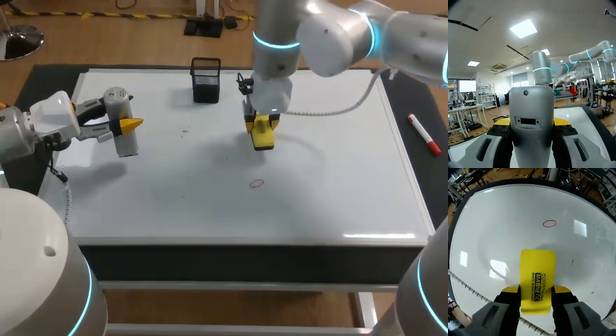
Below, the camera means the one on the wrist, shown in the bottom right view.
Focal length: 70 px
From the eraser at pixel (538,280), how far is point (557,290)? 1.2 inches
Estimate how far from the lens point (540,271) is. 3.8 inches
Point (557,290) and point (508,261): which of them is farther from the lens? Point (508,261)
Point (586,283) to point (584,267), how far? 2.0 inches
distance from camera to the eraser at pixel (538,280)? 3.7 inches
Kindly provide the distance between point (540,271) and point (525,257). 1.1 inches
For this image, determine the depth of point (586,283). 6.0 inches
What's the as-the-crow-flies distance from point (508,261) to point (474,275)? 4.8 inches
